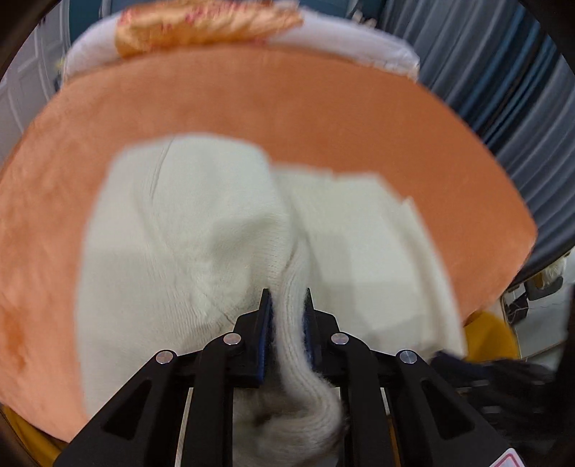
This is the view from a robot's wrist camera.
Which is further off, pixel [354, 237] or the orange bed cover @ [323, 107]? The orange bed cover @ [323, 107].
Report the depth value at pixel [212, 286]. About 0.137 m.
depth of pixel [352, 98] About 0.418 m.
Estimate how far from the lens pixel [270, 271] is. About 0.134 m.
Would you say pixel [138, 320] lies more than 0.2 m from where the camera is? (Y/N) N.
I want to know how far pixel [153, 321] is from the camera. About 0.123 m.
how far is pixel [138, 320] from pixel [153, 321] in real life About 0.014 m.
